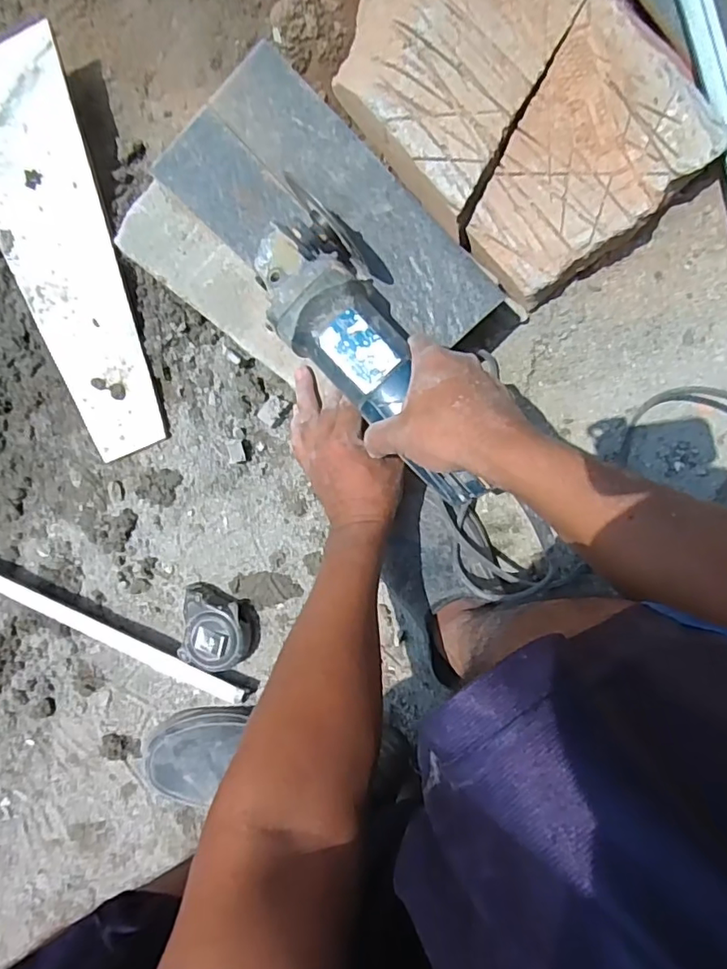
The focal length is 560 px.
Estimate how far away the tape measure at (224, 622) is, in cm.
58.5
